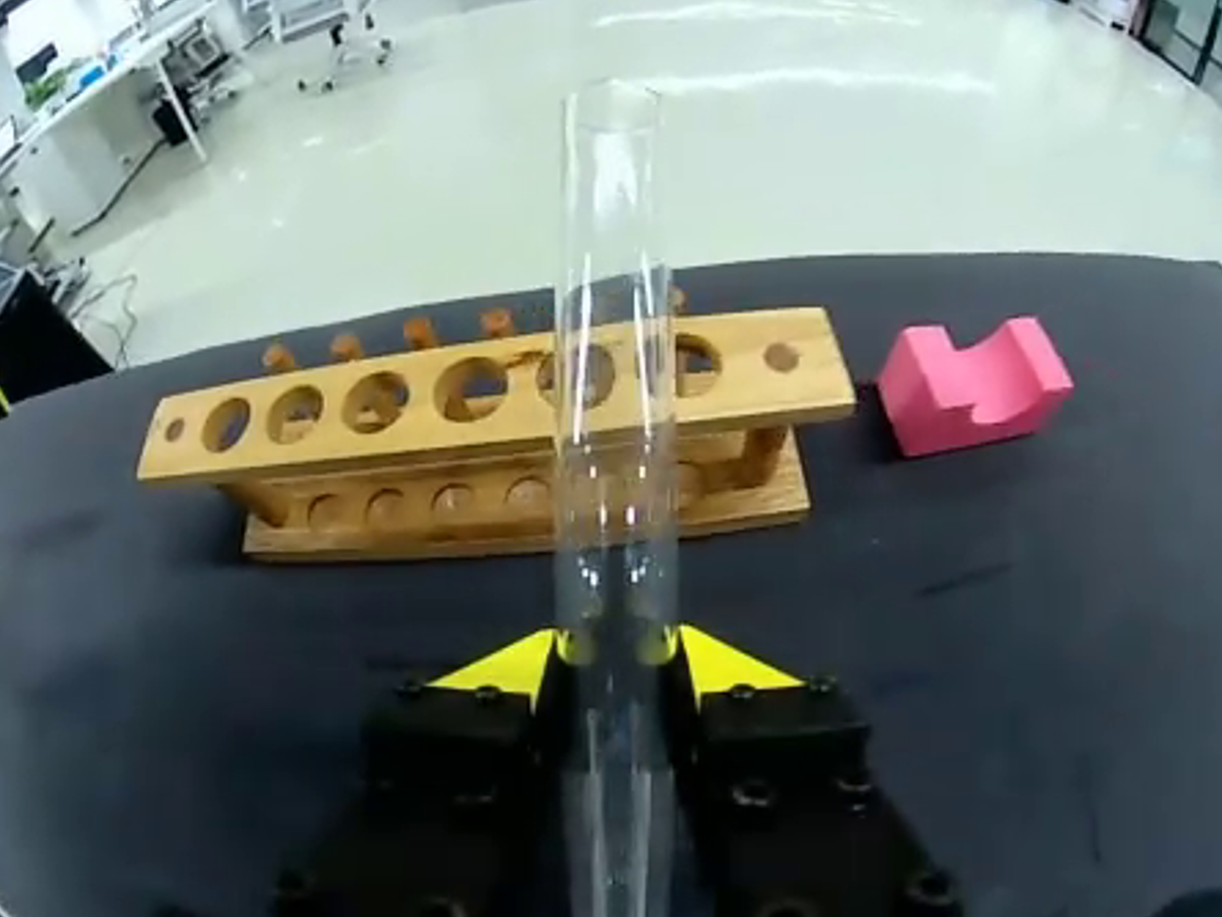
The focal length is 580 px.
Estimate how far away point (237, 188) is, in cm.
196.4
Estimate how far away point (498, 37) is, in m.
2.52
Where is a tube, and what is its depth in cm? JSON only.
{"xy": [616, 479], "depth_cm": 9.6}
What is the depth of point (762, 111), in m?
1.93
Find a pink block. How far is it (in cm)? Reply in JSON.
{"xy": [951, 396], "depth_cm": 20.4}
